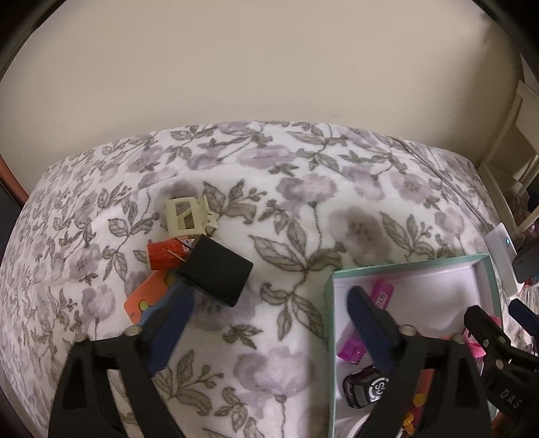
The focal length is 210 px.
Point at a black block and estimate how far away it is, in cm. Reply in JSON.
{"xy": [216, 270], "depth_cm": 15.2}
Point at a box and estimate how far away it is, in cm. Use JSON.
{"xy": [404, 268], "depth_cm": 15.6}
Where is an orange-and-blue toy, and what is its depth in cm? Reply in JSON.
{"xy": [148, 296], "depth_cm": 15.7}
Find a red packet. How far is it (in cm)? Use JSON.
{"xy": [167, 258], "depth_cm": 15.6}
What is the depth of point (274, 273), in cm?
18.6
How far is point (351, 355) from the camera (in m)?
0.134
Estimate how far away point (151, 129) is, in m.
0.347
